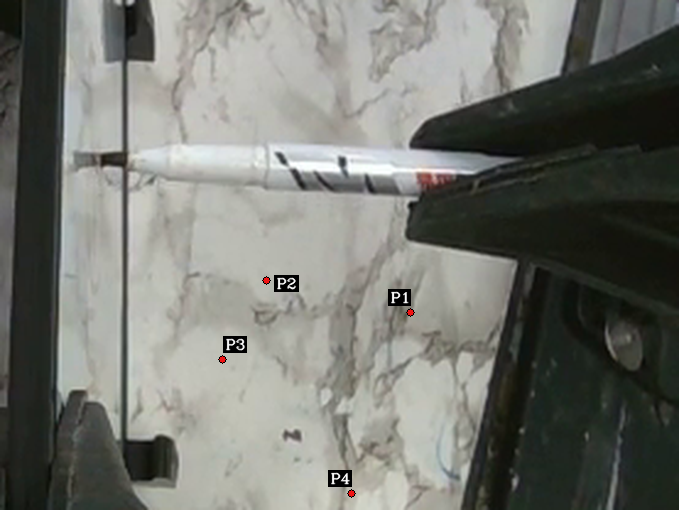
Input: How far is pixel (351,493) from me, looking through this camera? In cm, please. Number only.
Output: 42.1
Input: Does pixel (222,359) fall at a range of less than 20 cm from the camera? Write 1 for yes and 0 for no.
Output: 0
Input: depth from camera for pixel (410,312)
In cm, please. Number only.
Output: 48.0
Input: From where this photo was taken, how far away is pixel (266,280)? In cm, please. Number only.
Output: 42.2
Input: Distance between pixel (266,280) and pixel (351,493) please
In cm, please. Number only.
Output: 8.9
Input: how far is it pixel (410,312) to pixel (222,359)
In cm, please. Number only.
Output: 11.4
